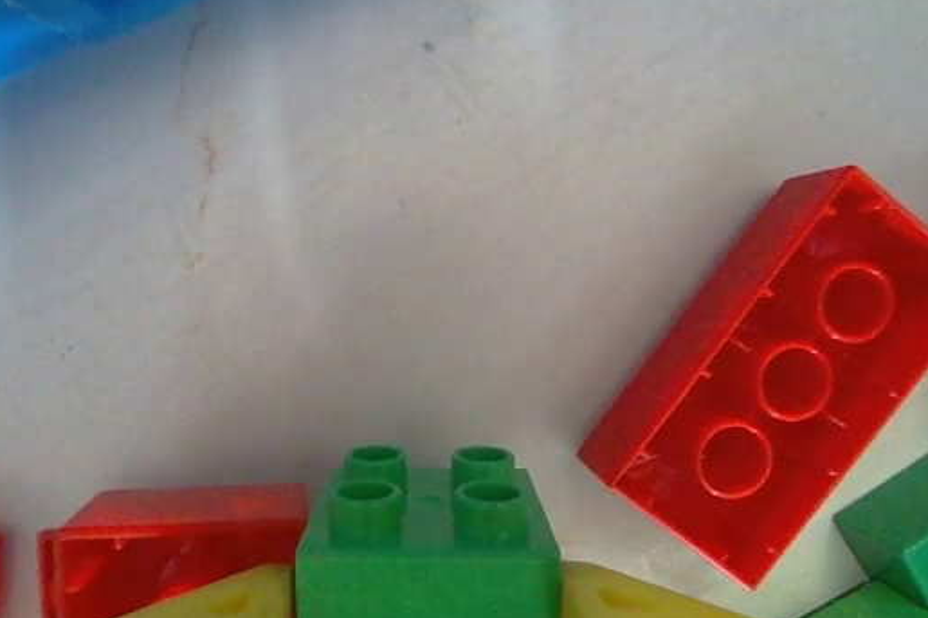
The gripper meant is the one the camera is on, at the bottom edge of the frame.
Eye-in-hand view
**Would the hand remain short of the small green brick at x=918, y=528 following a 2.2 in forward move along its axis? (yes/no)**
No

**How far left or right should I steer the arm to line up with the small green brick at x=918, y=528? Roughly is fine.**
9 cm right

